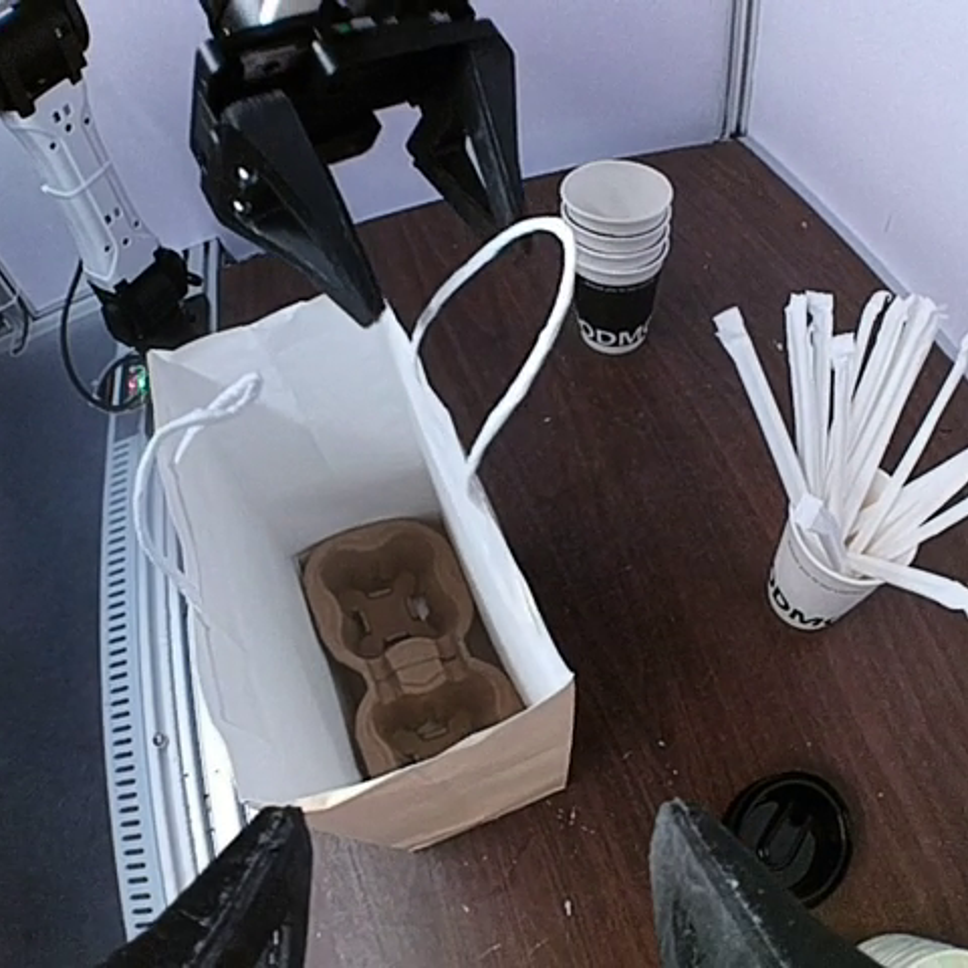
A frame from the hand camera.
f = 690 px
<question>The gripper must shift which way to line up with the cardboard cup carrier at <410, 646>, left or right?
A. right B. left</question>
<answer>B. left</answer>
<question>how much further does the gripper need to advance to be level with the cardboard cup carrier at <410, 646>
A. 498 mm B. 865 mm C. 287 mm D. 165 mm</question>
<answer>C. 287 mm</answer>
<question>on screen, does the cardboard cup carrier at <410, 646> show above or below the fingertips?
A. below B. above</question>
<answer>B. above</answer>
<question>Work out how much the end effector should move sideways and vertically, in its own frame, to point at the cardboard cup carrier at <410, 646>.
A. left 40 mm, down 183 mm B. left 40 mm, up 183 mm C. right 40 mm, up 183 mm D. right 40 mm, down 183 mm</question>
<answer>A. left 40 mm, down 183 mm</answer>
